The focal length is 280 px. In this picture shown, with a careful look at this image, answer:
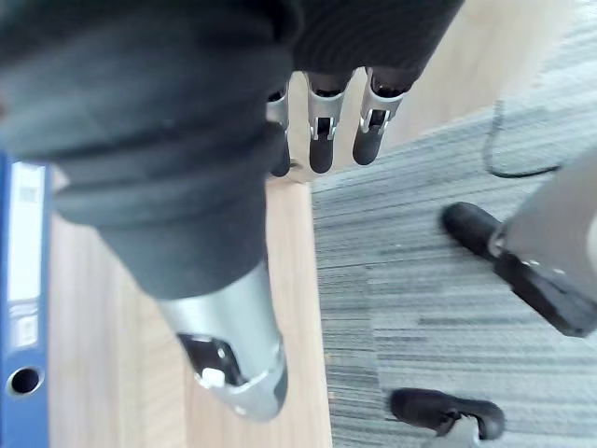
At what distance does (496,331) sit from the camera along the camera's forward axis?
519 mm

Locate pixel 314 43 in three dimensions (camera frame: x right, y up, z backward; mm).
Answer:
(6, 41, -61)

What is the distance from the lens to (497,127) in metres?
0.532

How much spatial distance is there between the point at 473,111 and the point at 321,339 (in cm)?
55.2

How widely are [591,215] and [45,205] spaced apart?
0.472 m

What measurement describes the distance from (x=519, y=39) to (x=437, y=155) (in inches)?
9.50

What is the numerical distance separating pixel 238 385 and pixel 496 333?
0.616 m

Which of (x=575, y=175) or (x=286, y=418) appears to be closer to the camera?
(x=575, y=175)

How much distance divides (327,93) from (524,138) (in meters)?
0.587

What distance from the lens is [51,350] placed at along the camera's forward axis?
0.941 feet

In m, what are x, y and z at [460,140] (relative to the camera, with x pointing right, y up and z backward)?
(0.339, 0.187, -0.558)

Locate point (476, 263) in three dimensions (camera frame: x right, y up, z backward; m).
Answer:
(0.358, -0.055, -0.539)

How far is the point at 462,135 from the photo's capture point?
1.827 feet

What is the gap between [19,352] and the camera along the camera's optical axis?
27.3 cm

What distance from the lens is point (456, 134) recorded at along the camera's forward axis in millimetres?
561

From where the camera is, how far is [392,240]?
606 millimetres

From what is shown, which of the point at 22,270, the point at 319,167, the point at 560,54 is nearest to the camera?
the point at 319,167

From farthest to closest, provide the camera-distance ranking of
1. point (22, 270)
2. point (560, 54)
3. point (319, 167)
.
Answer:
point (560, 54), point (22, 270), point (319, 167)

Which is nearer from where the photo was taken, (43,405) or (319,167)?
(319,167)

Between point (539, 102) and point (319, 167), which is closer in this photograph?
point (319, 167)

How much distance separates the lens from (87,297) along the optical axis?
26.8 centimetres

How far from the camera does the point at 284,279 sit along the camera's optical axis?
0.640m

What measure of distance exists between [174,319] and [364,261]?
600mm
